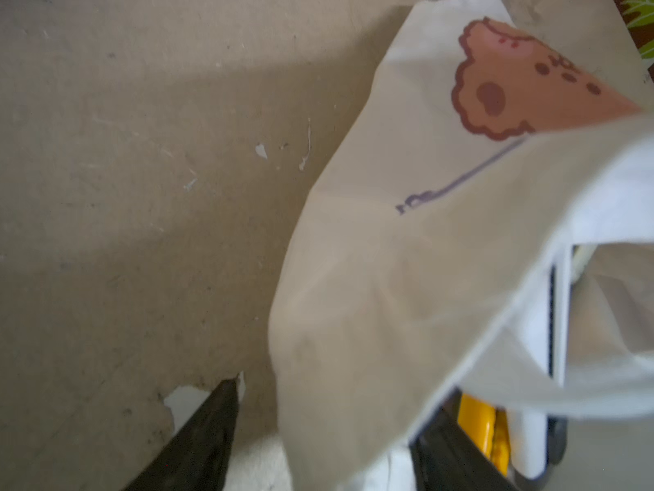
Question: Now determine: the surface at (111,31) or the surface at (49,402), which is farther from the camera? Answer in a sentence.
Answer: Checking the surface at (111,31) against the surface at (49,402), the farther from the camera turns out to be the surface at (111,31).

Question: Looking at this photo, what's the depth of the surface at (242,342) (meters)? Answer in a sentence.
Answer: Relative to the camera, the surface at (242,342) sits at a depth of 0.119 meters.

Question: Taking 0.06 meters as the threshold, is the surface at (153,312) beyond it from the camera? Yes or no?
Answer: yes

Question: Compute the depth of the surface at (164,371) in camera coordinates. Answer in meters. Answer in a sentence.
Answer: The surface at (164,371) has a depth from the camera of 0.108 meters.

